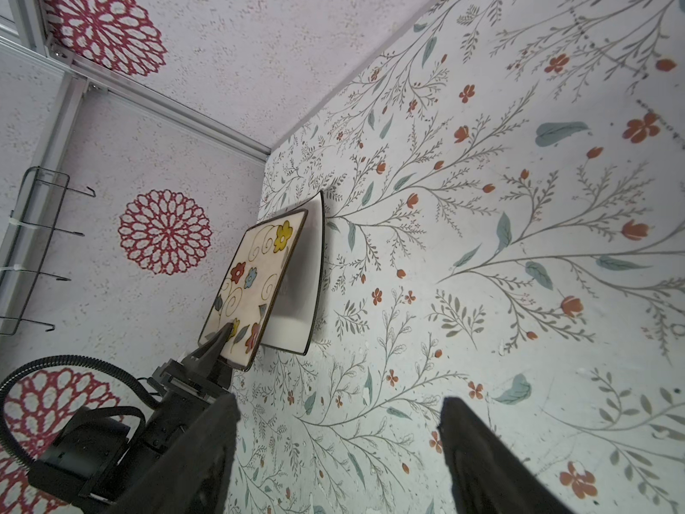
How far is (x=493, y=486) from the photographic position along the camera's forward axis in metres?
0.06

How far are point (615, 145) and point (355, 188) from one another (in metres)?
0.26

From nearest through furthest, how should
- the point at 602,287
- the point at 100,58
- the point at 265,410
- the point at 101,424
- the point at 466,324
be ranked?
the point at 602,287 < the point at 466,324 < the point at 101,424 < the point at 265,410 < the point at 100,58

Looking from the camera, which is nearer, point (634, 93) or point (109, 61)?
point (634, 93)

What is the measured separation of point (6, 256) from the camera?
0.43m

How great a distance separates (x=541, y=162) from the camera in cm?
21.6

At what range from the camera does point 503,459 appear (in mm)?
67

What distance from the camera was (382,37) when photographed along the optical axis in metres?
0.43

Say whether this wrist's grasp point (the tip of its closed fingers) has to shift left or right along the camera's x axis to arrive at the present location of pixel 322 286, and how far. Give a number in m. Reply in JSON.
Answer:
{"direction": "left", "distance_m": 0.027}

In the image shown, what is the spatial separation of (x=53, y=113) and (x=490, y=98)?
67.9 centimetres

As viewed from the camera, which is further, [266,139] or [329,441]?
[266,139]

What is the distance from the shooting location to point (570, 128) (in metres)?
0.21

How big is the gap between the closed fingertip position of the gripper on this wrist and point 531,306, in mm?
174

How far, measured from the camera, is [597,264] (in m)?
0.18

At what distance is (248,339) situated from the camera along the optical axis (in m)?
0.38

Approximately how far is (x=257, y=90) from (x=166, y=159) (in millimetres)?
245

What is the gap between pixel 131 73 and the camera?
0.54 m

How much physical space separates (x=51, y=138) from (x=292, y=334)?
20.37 inches

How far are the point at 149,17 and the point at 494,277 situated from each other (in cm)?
59.3

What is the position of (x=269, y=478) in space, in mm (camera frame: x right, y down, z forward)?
(-105, 297, 417)

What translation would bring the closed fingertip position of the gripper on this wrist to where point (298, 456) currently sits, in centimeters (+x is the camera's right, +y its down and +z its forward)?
(-5.5, 19.2, 28.0)

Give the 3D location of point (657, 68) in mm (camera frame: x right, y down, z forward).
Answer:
(194, -109, 176)

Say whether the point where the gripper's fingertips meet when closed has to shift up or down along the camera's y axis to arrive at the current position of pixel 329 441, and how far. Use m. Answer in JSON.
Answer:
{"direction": "down", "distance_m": 0.151}

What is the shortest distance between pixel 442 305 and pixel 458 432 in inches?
7.28

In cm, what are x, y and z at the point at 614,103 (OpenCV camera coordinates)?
(17.9, -9.5, 18.9)

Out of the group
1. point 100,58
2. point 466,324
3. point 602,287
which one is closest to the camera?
point 602,287

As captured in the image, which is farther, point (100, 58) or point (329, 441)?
point (100, 58)
